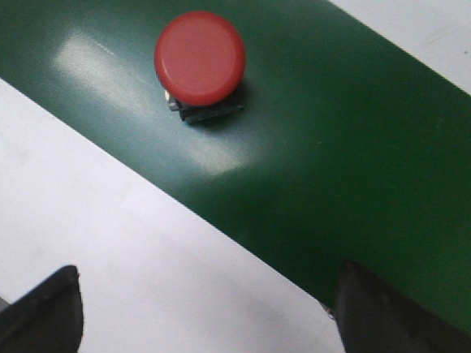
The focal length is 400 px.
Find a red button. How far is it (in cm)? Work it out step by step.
Pixel: (199, 49)
Opposite edges: (154, 58), (244, 58)
Size in the image = 244 - 154 = 90 px
True size: about 3.3 cm
Distance = focal length * true size / size in the image = 400 * 3.3 / 90 = 14.7 cm
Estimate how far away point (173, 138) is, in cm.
24.1
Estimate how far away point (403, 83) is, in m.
0.23
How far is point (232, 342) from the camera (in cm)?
31.1
